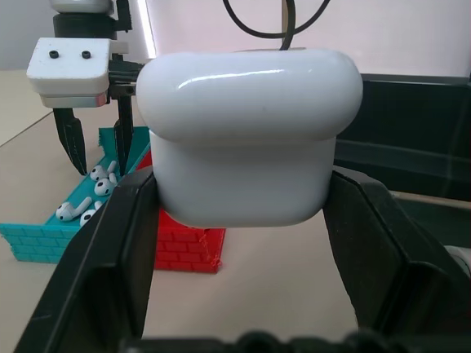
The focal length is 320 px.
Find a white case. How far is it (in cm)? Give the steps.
Location: (246, 134)
Opposite edges: (150, 142), (335, 136)
Apparent span = √((335 - 150)² + (142 - 136)²) = 185 px
Physical span ≈ 4.5 cm
Depth = focal length · physical span / apparent span = 320 · 4.5 / 185 = 7.8 cm
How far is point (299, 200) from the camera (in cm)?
8.6
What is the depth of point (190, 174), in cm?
8.3
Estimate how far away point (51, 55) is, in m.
0.197
